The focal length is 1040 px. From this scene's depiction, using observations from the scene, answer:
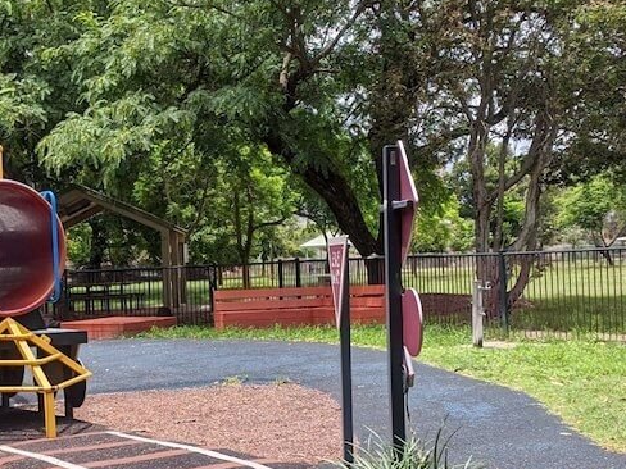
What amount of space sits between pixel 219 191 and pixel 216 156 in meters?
12.2

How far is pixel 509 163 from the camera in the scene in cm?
2463

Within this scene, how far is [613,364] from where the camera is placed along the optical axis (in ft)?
44.4

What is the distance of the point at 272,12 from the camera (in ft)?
65.7

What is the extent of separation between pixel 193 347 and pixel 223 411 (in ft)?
27.2

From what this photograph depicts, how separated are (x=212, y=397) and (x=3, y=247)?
313cm

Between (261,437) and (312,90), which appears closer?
(261,437)

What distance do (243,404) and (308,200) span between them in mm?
22884

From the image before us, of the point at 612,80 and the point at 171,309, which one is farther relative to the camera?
the point at 171,309

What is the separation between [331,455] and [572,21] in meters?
13.2

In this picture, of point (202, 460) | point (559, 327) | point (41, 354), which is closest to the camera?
point (202, 460)

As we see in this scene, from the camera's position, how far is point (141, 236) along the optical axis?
34.8m

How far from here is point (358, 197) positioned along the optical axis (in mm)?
28825

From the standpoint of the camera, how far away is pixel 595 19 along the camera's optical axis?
1857 cm

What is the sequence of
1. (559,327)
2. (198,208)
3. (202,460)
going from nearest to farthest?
(202,460)
(559,327)
(198,208)

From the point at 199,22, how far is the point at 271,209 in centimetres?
1877

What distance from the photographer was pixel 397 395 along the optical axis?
5463mm

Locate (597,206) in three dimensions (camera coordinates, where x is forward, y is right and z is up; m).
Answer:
(54.24, 14.17, 1.28)

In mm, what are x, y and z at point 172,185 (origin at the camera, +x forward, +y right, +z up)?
(31719, -4320, 1502)

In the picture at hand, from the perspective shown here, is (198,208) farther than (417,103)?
Yes

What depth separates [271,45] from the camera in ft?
67.1

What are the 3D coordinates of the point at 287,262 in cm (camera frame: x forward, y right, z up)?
(2590, -64, -70)

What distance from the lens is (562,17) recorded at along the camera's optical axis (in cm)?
1942
